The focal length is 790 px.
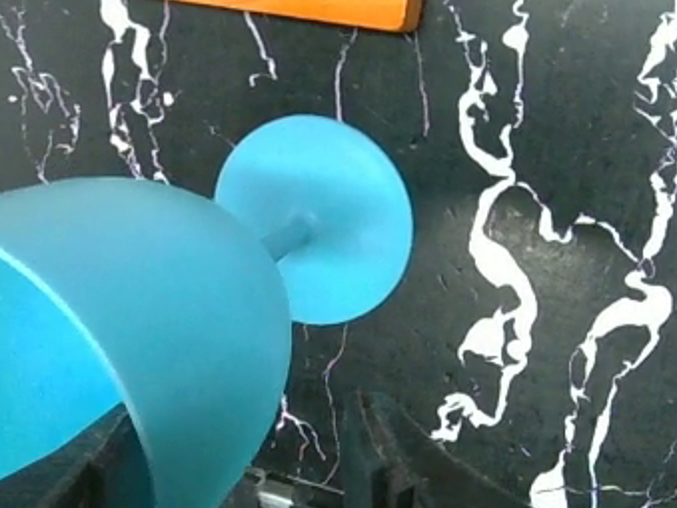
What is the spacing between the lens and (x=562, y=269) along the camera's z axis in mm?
255

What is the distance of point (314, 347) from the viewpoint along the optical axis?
29.3 cm

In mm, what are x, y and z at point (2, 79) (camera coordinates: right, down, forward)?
(-133, -69, 308)

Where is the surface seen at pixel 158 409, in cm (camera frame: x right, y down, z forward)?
(-2.8, 2.4, 11.9)

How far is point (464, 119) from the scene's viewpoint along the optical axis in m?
0.252

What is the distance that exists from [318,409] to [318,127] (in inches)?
4.22

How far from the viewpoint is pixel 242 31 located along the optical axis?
10.59 inches

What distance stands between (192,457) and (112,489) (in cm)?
2.9

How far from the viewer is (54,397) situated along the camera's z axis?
0.181 metres

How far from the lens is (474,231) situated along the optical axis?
261 mm

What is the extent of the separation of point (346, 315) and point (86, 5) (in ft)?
0.480

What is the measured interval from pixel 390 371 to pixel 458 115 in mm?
94

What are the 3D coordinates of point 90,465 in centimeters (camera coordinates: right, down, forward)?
(-3.1, 2.7, 9.6)

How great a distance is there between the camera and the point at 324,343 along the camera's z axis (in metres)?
0.291

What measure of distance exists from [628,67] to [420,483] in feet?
0.578

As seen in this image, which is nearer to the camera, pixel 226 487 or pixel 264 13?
pixel 226 487

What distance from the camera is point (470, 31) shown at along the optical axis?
245 millimetres

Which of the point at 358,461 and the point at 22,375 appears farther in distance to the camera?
the point at 22,375

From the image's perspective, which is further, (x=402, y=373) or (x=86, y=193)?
(x=402, y=373)

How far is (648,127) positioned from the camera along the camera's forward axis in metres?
0.235

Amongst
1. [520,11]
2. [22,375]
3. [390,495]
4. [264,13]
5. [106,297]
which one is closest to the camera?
[390,495]

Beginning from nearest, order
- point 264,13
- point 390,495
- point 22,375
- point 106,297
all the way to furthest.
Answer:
point 390,495, point 106,297, point 22,375, point 264,13

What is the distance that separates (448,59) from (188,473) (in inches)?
6.53
